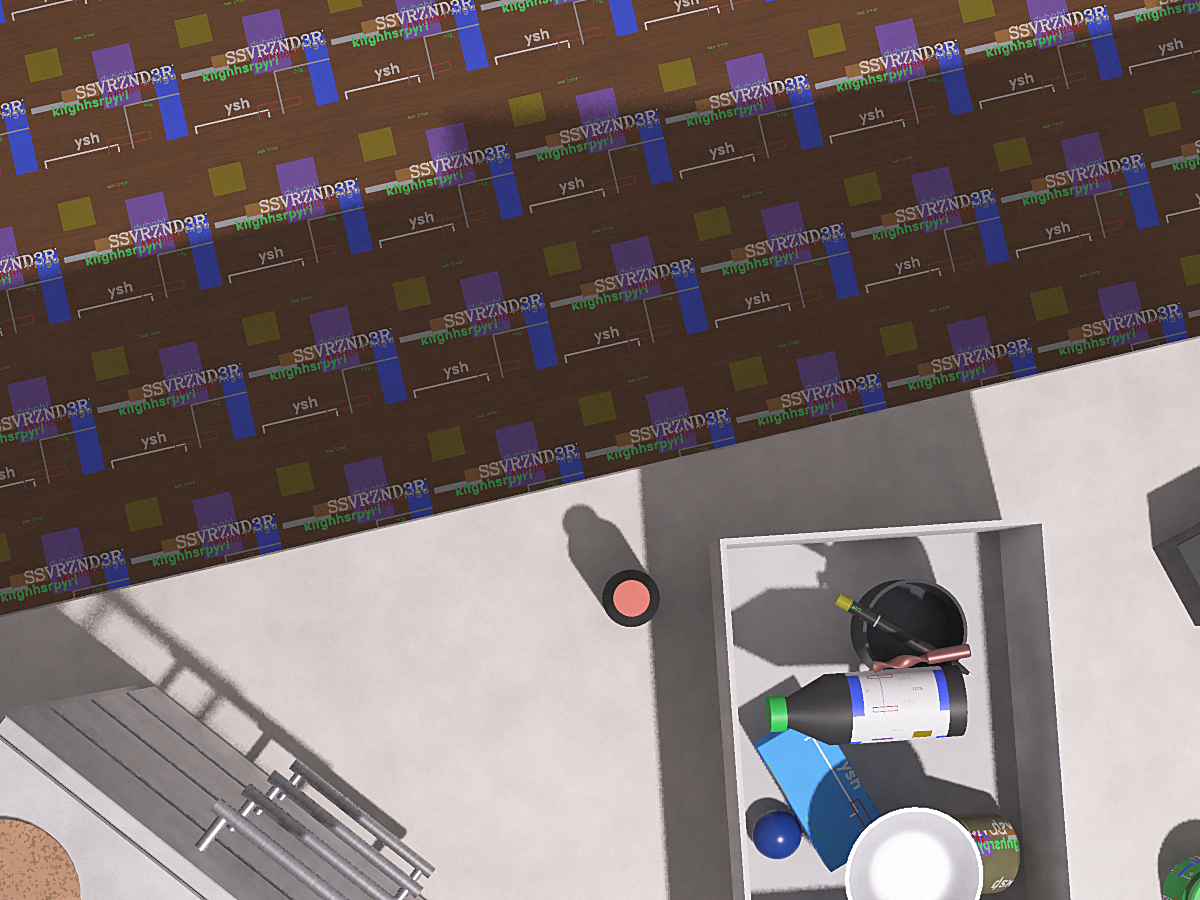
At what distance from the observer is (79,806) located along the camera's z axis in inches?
64.41

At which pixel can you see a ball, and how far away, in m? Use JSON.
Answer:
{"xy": [776, 834], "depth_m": 2.159}

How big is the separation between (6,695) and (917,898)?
2.653 feet

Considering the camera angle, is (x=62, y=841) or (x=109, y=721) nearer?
(x=62, y=841)

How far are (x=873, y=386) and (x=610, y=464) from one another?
320mm

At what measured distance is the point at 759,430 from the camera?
2.944m

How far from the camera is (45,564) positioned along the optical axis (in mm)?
2937

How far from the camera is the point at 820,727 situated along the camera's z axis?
2.040 metres

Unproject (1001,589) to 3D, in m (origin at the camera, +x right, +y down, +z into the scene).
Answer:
(0.352, 0.122, 2.214)

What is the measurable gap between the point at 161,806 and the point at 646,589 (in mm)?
497

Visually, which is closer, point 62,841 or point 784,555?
point 62,841

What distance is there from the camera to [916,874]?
2.059 metres

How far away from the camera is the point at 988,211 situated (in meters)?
2.959

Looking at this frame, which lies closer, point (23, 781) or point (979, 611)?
point (23, 781)

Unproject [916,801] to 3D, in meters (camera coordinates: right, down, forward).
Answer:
(0.276, 0.307, 2.203)

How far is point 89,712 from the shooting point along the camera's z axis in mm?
1873

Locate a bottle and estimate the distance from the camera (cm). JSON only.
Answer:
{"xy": [631, 598], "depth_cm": 208.3}

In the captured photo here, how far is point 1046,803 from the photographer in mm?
2066

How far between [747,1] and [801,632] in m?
1.027
